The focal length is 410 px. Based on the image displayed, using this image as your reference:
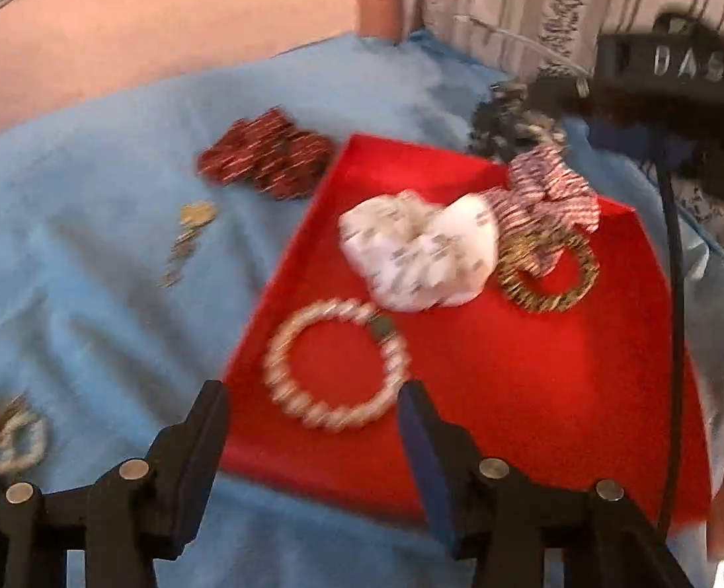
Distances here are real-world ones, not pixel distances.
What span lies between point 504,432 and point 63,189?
344 mm

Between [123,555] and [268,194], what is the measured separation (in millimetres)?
257

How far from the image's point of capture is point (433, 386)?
0.623ft

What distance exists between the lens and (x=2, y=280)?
187 millimetres

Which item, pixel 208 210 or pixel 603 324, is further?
pixel 208 210

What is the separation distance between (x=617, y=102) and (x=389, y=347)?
147 millimetres

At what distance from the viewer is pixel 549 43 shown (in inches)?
16.55

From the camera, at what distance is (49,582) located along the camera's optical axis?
43 millimetres

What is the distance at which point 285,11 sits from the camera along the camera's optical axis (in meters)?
0.466

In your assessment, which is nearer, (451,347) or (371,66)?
(451,347)

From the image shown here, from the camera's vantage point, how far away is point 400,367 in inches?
7.40

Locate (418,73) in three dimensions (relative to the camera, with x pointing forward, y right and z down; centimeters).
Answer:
(46.6, 7.9, -28.2)

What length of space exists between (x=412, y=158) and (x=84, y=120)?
13.39 inches

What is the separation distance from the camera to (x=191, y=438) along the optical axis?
8.4 centimetres

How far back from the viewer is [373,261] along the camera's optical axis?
0.668 ft

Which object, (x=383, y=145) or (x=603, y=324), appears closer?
(x=603, y=324)

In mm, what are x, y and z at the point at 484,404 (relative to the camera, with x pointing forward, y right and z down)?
(187, 60, 53)

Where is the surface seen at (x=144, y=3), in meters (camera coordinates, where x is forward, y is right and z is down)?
(0.360, -0.263, -0.370)

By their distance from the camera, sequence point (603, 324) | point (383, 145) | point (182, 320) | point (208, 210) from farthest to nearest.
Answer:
point (383, 145) > point (208, 210) > point (603, 324) > point (182, 320)

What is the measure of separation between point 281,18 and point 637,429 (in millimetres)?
607

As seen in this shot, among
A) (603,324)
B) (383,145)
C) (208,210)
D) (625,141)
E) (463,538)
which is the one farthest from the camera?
(383,145)

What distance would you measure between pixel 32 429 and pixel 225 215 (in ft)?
0.594

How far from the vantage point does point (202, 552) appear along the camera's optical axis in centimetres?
12.8
